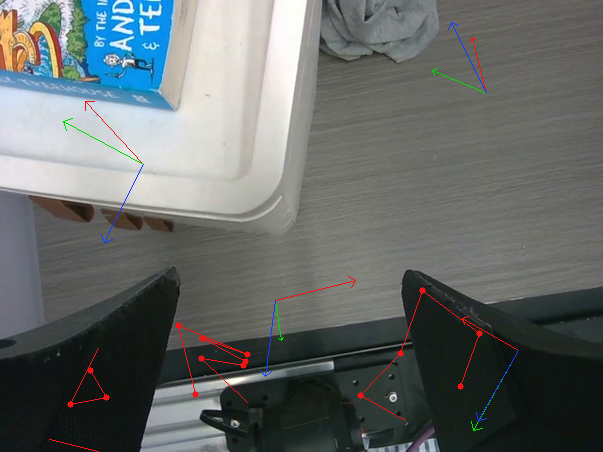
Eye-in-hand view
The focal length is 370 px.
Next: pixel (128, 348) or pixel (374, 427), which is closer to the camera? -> pixel (128, 348)
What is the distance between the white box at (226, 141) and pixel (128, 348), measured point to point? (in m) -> 0.109 metres
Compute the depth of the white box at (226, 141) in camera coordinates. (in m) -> 0.180 metres
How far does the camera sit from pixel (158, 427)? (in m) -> 0.409 metres
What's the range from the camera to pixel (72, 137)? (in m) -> 0.178 metres
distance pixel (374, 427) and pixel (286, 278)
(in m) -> 0.192 metres
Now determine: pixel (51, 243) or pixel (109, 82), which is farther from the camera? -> pixel (51, 243)
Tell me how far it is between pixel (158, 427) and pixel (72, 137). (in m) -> 0.356 metres
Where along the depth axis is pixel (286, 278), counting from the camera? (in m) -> 0.420 metres
